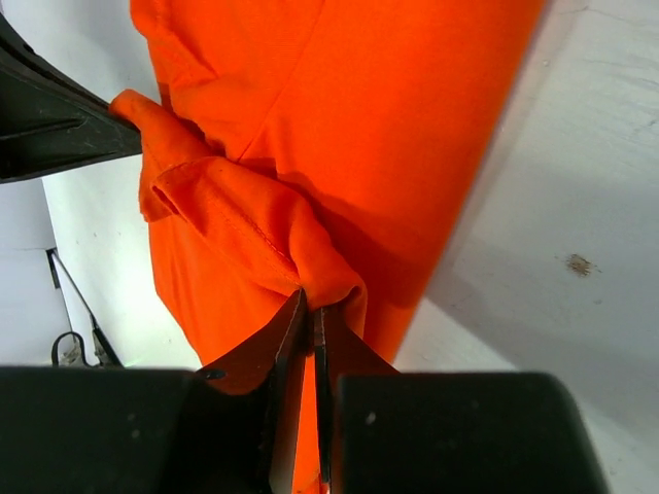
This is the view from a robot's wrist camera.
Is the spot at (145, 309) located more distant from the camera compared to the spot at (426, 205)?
yes
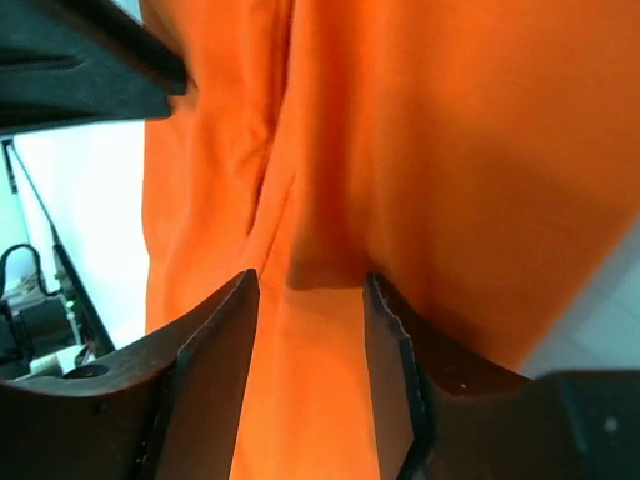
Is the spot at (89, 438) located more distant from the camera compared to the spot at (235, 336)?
no
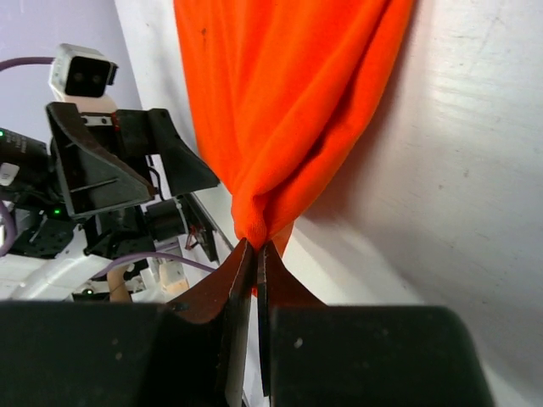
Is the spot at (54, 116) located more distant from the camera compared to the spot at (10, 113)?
no
